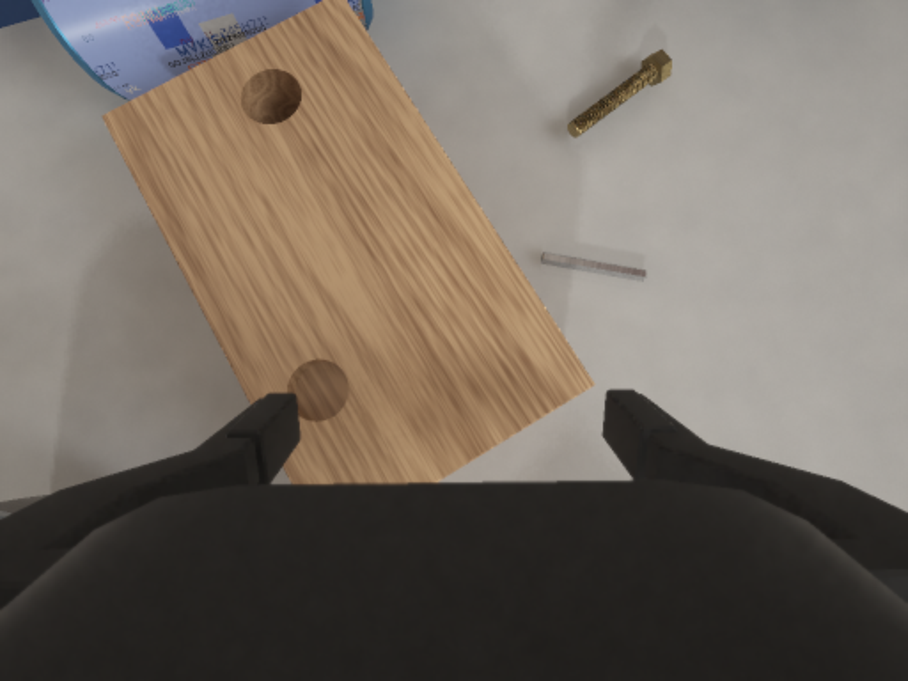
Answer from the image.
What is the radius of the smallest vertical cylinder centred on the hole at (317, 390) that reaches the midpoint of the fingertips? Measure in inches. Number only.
1.7
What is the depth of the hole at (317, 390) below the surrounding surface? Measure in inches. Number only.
0.3
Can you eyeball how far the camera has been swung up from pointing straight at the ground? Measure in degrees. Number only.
9
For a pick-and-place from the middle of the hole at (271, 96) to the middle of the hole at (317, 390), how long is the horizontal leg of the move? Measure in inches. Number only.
4.2
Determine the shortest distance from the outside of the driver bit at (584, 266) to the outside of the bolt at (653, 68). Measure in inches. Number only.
2.3
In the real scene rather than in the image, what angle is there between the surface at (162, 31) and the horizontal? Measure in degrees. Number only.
70
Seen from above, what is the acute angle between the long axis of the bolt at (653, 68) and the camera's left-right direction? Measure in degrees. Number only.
38
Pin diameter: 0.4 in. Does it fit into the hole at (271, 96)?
Yes.
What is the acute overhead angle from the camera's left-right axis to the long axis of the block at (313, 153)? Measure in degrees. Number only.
59
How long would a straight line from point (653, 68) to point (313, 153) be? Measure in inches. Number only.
6.5
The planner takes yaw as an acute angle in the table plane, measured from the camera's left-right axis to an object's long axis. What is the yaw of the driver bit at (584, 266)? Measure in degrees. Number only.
11
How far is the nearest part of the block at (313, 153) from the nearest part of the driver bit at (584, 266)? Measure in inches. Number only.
1.0
